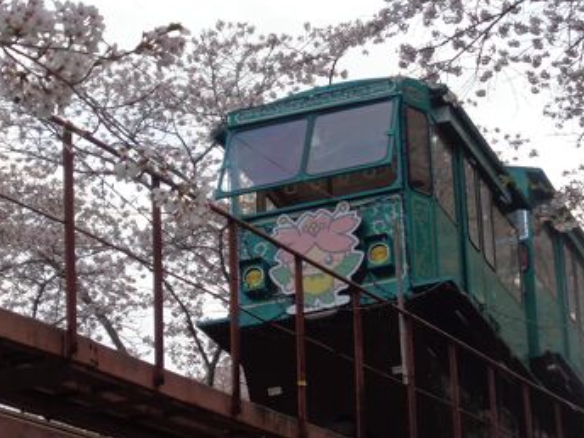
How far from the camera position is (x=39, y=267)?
16.4 meters

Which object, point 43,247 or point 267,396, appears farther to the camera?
point 43,247

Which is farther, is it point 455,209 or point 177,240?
point 177,240

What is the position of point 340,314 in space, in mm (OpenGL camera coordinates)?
(392, -777, -11684)

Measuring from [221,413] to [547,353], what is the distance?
748 cm

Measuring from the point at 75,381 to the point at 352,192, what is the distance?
18.3ft

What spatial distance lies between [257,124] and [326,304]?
2.14m

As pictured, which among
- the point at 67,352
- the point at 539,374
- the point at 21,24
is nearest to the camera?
the point at 21,24

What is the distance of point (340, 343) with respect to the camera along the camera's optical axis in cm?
1190

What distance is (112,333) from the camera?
16.3m

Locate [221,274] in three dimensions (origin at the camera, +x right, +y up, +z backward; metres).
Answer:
(-0.79, -0.62, -16.35)

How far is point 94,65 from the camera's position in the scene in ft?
19.0

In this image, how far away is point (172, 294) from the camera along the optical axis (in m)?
16.9

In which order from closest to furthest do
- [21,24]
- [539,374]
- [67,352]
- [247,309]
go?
[21,24] → [67,352] → [247,309] → [539,374]

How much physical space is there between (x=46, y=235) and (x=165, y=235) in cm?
135

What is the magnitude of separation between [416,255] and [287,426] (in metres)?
3.49

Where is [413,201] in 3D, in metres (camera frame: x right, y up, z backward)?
(1.00, 0.15, -11.88)

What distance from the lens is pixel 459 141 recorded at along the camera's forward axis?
42.8ft

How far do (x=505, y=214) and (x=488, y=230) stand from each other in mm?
1157

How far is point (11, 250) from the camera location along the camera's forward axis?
16287mm

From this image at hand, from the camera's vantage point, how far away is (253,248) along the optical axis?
12322 mm

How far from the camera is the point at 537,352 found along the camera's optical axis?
15.0m

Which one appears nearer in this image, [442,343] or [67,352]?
[67,352]
